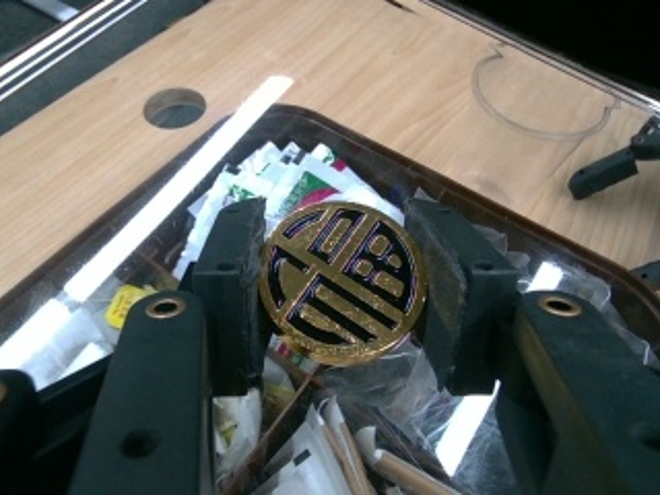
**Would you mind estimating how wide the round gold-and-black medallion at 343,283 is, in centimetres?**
It measures about 3.6 centimetres.

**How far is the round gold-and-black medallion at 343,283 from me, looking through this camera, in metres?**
Around 0.094 metres.

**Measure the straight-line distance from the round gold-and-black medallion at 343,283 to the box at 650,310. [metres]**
Around 0.185 metres, point to point.

